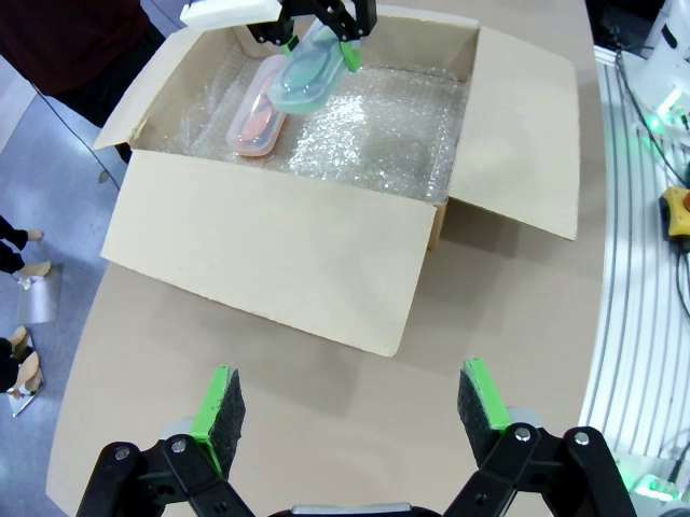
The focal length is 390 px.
farther from lens, the spot at [185, 481] or the spot at [525, 242]:
The spot at [525, 242]
the spot at [377, 436] depth value:
35.1 cm
the spot at [177, 167] distance from lens:
37.7 cm
